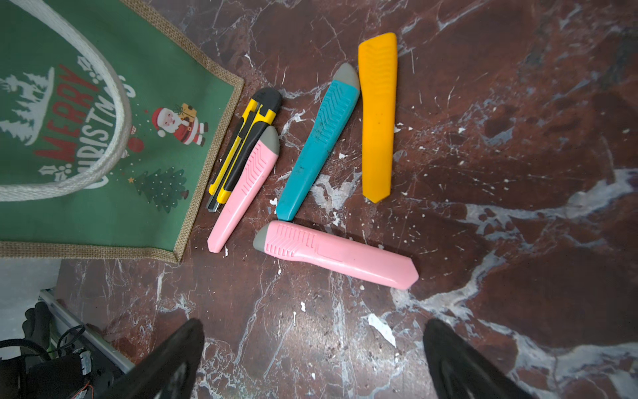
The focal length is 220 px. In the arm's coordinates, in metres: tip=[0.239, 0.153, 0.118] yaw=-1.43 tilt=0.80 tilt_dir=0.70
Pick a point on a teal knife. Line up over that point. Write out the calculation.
Teal knife: at (318, 141)
Going straight down, the gripper lands at: (374, 288)
Error right in the image ~ -0.045 m
Error up in the image ~ 0.127 m
Image right, in the arm's axes = (cos(yaw), sin(yaw)) = (cos(-1.43), sin(-1.43)) = (0.140, -0.990)
Image up, in the arm's axes = (-sin(yaw), cos(yaw)) = (0.990, 0.140)
Move = error right * image right + error up * image up = -0.045 * (0.140, -0.990) + 0.127 * (0.990, 0.140) = (0.119, 0.062) m
New position = tip + move = (0.239, 0.153) + (0.119, 0.062) = (0.358, 0.215) m
Distance to move = sqrt(0.119**2 + 0.062**2) = 0.134 m
Lined up before moving (within 0.02 m)? 0.134 >= 0.02, so no
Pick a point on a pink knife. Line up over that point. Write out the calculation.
Pink knife: at (338, 255)
Going straight down, the gripper lands at: (374, 288)
Error right in the image ~ -0.027 m
Error up in the image ~ 0.024 m
Image right, in the arm's axes = (cos(yaw), sin(yaw)) = (cos(-1.43), sin(-1.43)) = (0.140, -0.990)
Image up, in the arm's axes = (-sin(yaw), cos(yaw)) = (0.990, 0.140)
Move = error right * image right + error up * image up = -0.027 * (0.140, -0.990) + 0.024 * (0.990, 0.140) = (0.020, 0.030) m
New position = tip + move = (0.239, 0.153) + (0.020, 0.030) = (0.259, 0.183) m
Distance to move = sqrt(0.020**2 + 0.030**2) = 0.036 m
Lined up before moving (within 0.02 m)? 0.036 >= 0.02, so no
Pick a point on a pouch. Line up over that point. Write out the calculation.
Pouch: at (103, 138)
Going straight down, the gripper lands at: (374, 288)
Error right in the image ~ -0.241 m
Error up in the image ~ 0.132 m
Image right, in the arm's axes = (cos(yaw), sin(yaw)) = (cos(-1.43), sin(-1.43)) = (0.140, -0.990)
Image up, in the arm's axes = (-sin(yaw), cos(yaw)) = (0.990, 0.140)
Move = error right * image right + error up * image up = -0.241 * (0.140, -0.990) + 0.132 * (0.990, 0.140) = (0.097, 0.257) m
New position = tip + move = (0.239, 0.153) + (0.097, 0.257) = (0.336, 0.410) m
Distance to move = sqrt(0.097**2 + 0.257**2) = 0.275 m
Lined up before moving (within 0.02 m)? 0.275 >= 0.02, so no
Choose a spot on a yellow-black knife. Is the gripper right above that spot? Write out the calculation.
Yellow-black knife: at (245, 145)
Going straight down, the gripper lands at: (374, 288)
Error right in the image ~ -0.138 m
Error up in the image ~ 0.141 m
Image right, in the arm's axes = (cos(yaw), sin(yaw)) = (cos(-1.43), sin(-1.43)) = (0.140, -0.990)
Image up, in the arm's axes = (-sin(yaw), cos(yaw)) = (0.990, 0.140)
Move = error right * image right + error up * image up = -0.138 * (0.140, -0.990) + 0.141 * (0.990, 0.140) = (0.120, 0.156) m
New position = tip + move = (0.239, 0.153) + (0.120, 0.156) = (0.359, 0.309) m
Distance to move = sqrt(0.120**2 + 0.156**2) = 0.197 m
Lined up (within 0.02 m)? 0.197 >= 0.02, so no
